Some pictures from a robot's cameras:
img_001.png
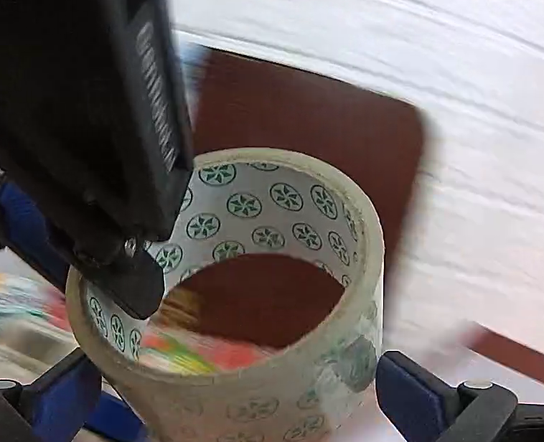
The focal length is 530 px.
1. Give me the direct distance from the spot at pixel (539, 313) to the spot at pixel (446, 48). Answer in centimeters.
25.4 cm
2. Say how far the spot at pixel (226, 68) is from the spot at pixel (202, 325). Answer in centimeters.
20.3 cm
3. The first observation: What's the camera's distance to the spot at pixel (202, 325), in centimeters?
42.1 cm
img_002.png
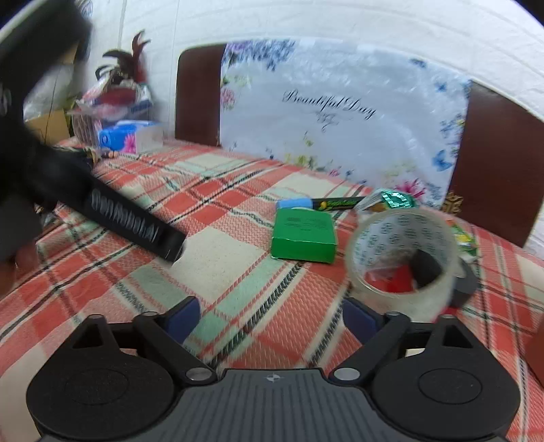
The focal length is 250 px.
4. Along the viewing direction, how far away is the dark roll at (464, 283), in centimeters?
19.3 cm
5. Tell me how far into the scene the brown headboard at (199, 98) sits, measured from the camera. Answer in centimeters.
48.7 cm
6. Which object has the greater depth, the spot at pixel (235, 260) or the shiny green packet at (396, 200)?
The shiny green packet at (396, 200)
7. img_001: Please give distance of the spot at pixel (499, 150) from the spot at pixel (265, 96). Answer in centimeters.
19.9 cm
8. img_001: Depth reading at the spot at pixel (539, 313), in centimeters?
44.6 cm
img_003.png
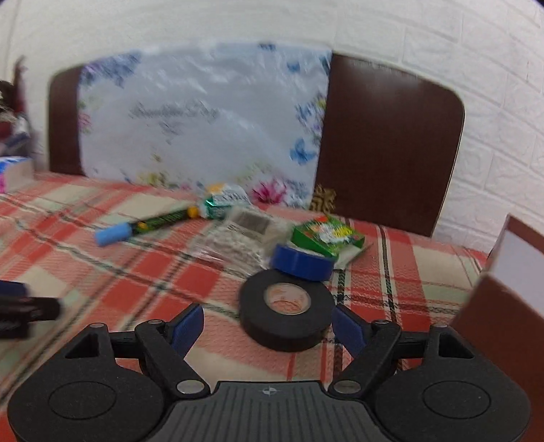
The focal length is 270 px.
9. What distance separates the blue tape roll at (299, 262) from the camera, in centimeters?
21.1 cm
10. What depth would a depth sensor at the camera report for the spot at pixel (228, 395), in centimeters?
5.1 cm
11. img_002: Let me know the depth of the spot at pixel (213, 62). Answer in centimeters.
41.9 cm
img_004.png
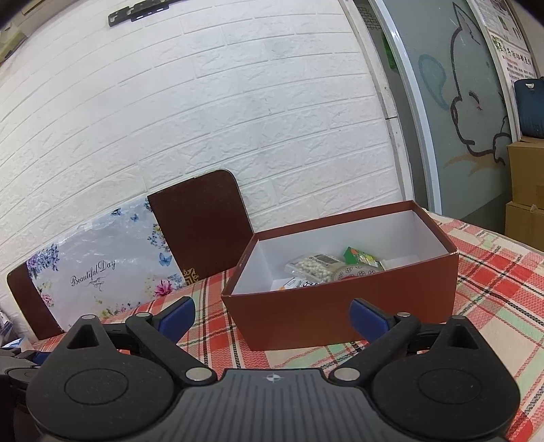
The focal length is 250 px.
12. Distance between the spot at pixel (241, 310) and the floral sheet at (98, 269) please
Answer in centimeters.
45.3 cm
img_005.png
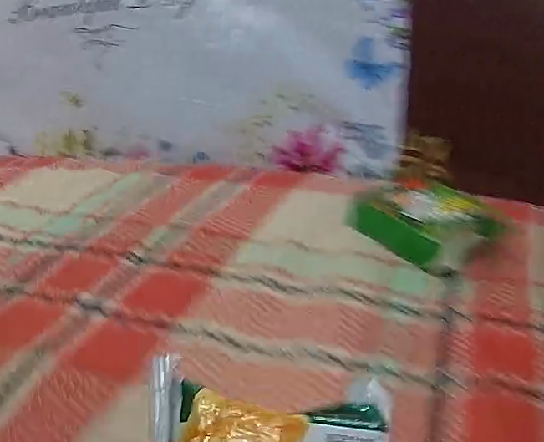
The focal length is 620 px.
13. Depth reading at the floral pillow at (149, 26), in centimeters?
43.7 cm
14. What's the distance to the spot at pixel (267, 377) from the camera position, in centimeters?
21.8 cm
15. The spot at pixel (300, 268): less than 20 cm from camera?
No
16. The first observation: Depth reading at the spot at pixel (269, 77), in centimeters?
38.5 cm
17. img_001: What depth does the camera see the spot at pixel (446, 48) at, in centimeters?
39.4 cm
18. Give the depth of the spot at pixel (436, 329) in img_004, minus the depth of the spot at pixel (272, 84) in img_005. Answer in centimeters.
-35.2 cm
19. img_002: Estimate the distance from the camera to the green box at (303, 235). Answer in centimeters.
24.4 cm
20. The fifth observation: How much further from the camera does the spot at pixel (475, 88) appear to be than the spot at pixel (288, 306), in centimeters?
12.5 cm
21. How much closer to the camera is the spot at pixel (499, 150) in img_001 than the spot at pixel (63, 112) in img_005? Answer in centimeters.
7.0 cm
